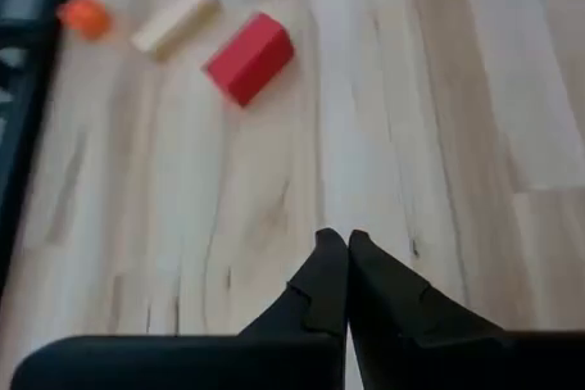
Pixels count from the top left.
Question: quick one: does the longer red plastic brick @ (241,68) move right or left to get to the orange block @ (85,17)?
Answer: left

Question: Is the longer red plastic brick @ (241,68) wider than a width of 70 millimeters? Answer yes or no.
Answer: No.

